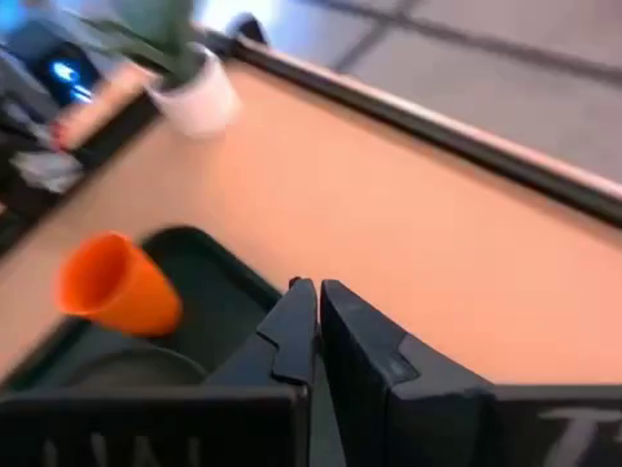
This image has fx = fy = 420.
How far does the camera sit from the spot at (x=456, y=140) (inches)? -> around 17.9 inches
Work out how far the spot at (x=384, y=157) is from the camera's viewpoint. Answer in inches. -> around 19.1 inches
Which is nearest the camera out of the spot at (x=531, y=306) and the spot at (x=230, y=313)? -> the spot at (x=531, y=306)
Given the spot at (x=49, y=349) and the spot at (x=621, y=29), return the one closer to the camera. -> the spot at (x=49, y=349)
